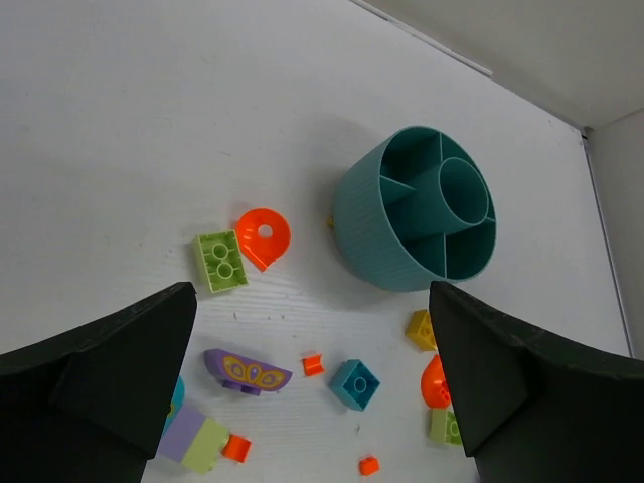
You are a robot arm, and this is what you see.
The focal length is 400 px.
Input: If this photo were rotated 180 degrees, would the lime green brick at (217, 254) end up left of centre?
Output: no
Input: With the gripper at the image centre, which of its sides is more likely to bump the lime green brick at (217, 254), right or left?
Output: left
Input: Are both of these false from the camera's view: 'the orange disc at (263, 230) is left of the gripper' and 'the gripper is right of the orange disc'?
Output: no
